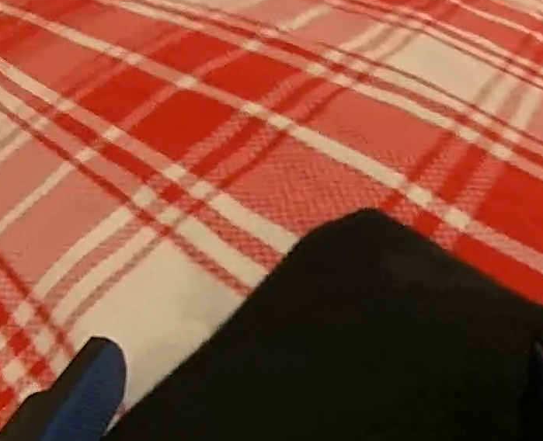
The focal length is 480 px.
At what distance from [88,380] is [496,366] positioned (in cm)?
9.5

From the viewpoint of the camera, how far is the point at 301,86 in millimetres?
194

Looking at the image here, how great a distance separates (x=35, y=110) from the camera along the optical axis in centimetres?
20.1

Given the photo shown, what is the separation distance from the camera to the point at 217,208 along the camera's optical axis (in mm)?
151

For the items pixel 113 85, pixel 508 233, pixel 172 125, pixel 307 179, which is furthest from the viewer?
pixel 113 85

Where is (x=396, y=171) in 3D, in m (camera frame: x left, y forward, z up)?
(-0.042, 0.156, 0.016)

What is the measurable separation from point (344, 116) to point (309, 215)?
0.052m

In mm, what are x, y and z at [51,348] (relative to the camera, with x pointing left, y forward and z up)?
(66, 127, -38)

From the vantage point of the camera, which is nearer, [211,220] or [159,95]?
[211,220]

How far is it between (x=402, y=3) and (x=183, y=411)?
250 millimetres

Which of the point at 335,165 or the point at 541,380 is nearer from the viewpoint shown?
the point at 541,380

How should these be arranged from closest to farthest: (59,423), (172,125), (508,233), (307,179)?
(59,423) → (508,233) → (307,179) → (172,125)

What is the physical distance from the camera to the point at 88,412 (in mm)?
96

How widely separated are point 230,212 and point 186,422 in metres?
0.067

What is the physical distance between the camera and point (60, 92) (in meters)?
0.208

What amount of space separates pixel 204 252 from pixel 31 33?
0.716ft

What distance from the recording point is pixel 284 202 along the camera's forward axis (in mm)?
151

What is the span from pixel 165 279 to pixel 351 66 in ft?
0.419

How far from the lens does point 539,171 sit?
15.3 centimetres

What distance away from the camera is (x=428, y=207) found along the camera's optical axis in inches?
5.68

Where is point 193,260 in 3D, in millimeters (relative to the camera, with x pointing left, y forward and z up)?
(23, 139, -12)

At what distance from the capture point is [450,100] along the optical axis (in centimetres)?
18.4

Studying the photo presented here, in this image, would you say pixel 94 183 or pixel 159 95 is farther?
pixel 159 95
